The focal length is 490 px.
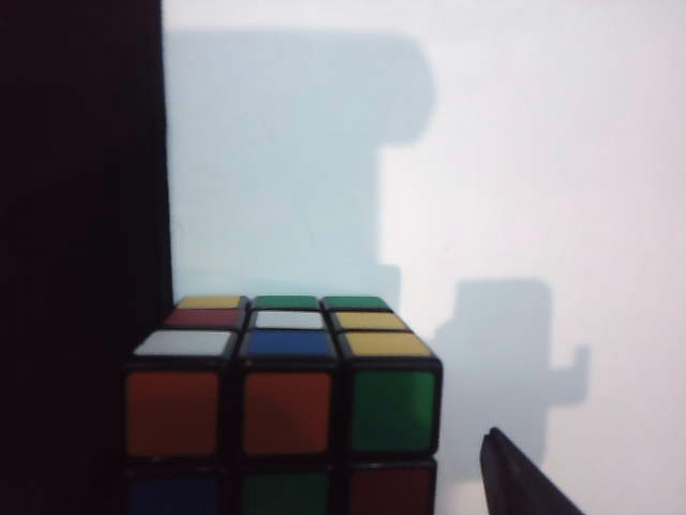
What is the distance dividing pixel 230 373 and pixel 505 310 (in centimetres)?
9.6

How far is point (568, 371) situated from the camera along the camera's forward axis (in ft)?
0.514

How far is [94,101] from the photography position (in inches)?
4.93

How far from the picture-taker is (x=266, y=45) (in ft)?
0.432

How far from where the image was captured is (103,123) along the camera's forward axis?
126 millimetres

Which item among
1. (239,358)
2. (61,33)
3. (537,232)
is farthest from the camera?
(537,232)

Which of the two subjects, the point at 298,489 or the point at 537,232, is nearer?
the point at 298,489

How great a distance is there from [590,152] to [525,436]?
9.1cm

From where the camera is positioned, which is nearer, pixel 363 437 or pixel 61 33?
pixel 363 437

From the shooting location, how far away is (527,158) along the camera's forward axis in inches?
5.75

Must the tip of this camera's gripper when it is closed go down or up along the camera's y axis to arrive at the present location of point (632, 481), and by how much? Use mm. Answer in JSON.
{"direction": "down", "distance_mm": 39}

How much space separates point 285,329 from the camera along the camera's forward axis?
0.105 m

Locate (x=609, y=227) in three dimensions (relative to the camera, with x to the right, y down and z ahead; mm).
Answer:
(81, -9, 152)

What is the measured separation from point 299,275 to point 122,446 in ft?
0.225

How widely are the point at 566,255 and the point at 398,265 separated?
5.3 cm

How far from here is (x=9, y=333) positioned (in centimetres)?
12.8

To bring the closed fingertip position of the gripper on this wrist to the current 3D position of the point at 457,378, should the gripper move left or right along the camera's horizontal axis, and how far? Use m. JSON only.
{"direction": "right", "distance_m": 0.042}

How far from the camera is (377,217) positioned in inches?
5.59

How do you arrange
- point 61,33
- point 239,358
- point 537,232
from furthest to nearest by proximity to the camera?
point 537,232 > point 61,33 > point 239,358

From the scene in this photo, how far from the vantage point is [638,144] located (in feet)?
0.493

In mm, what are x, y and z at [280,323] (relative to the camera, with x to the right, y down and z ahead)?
(-16, 15, 110)

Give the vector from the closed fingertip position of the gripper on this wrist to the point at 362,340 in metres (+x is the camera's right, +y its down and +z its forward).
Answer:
(0.012, -0.020, 0.003)

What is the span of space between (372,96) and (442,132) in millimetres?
23

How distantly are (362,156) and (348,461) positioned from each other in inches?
3.28

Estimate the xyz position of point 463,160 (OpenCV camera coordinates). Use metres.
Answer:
(0.034, -0.028, 0.143)

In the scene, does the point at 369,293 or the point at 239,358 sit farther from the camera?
the point at 369,293

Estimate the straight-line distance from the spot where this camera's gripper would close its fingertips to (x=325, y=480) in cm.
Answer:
1.0
